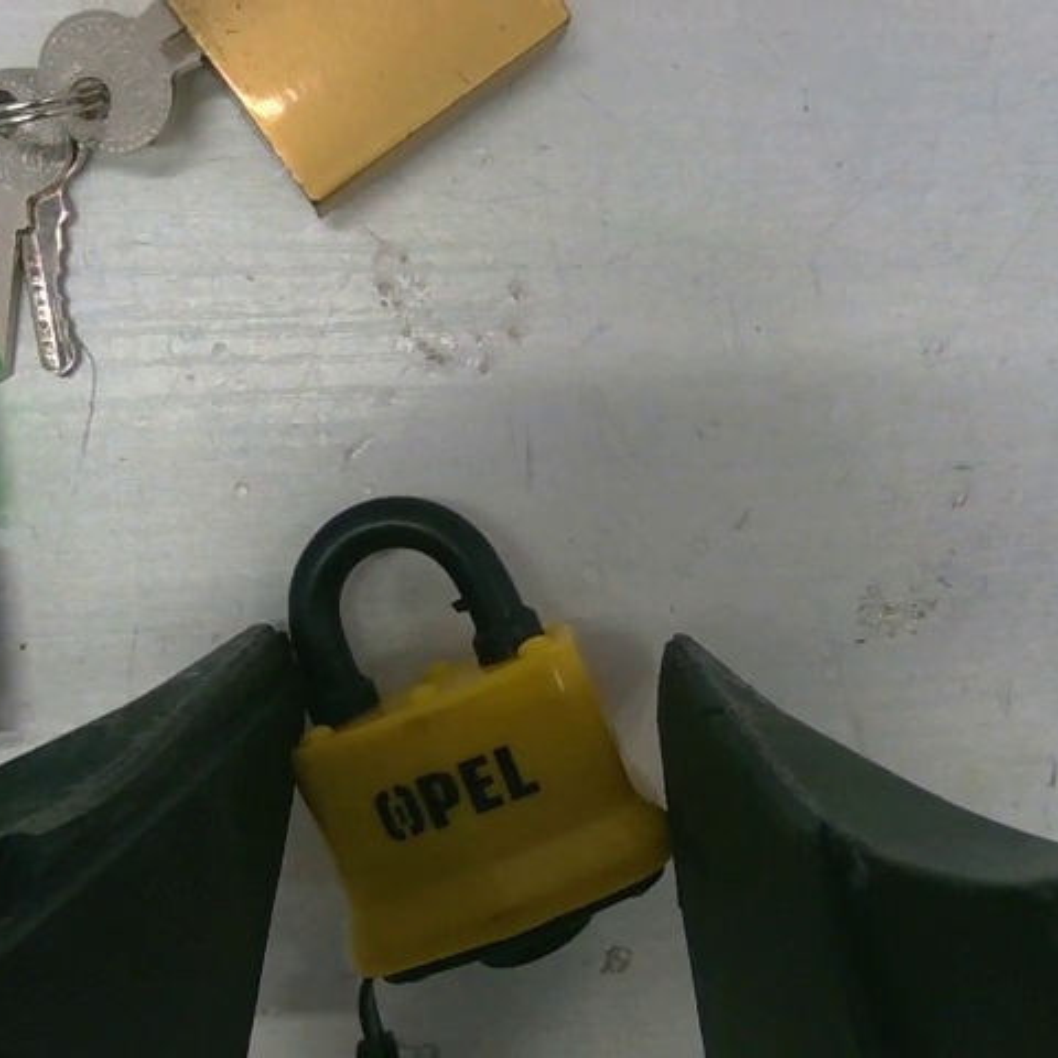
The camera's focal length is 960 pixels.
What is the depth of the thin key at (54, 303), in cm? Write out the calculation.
True size ≈ 2.7 cm
Endpoints: (54, 373), (56, 188)
Size in the image = √((56 - 54)² + (373 - 188)²) = 185 px
Depth = focal length · true size / size in the image = 960 · 2.7 / 185 = 14.0 cm
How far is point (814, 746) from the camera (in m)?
0.098
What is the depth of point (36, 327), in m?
0.142
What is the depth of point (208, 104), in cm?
14.1
